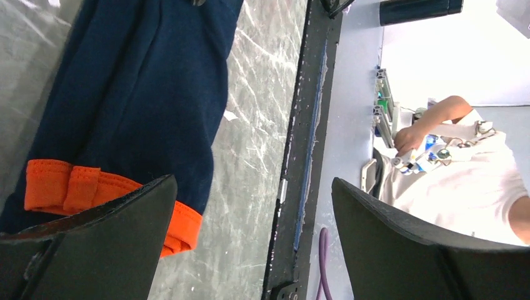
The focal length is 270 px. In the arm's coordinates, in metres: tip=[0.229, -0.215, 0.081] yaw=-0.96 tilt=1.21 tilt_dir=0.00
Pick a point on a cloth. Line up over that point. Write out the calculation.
Cloth: at (137, 103)
Where the gripper would land: (202, 178)
Offset right in the picture ≈ -0.037 m
Offset up in the picture ≈ 0.043 m
Picture right, in the arm's axes = (cos(yaw), sin(yaw)) = (cos(-0.96), sin(-0.96)) = (0.574, -0.819)
Picture up, in the arm's axes = (-sin(yaw), cos(yaw)) = (0.819, 0.574)
Move = offset right × picture right + offset up × picture up = -0.037 × (0.574, -0.819) + 0.043 × (0.819, 0.574) = (0.014, 0.055) m
Target = tip + move = (0.229, -0.215) + (0.014, 0.055) = (0.243, -0.160) m
Distance to move = √(0.014² + 0.055²) = 0.057 m
Lined up already (within 0.02 m)? 0.057 ≥ 0.02, so no
